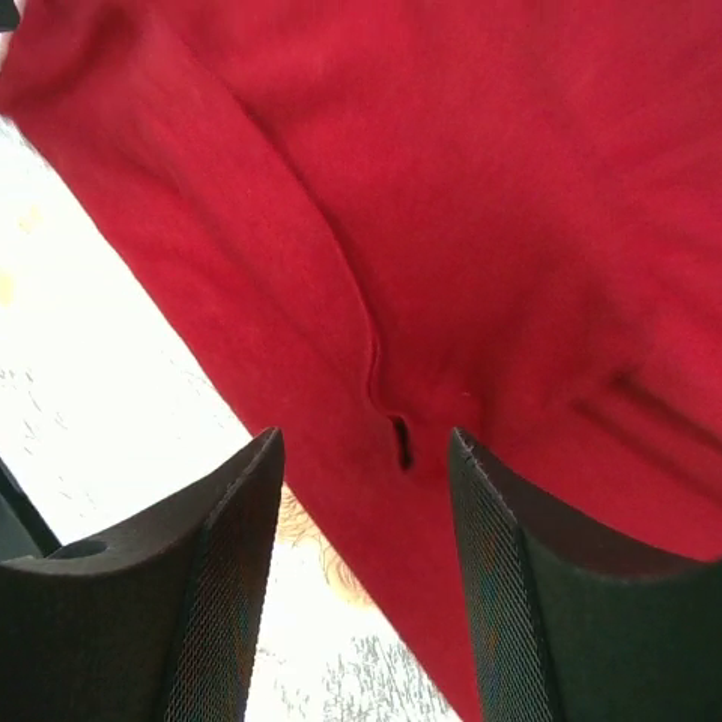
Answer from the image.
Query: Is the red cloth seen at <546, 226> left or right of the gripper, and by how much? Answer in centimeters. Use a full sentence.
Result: The lateral offset of the red cloth seen at <546, 226> from the gripper fingertips is 5.7 cm right.
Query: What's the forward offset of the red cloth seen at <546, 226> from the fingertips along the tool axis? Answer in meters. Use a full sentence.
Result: Moving straight along its axis, the tool tip reaches the level of the red cloth seen at <546, 226> after 0.072 m.
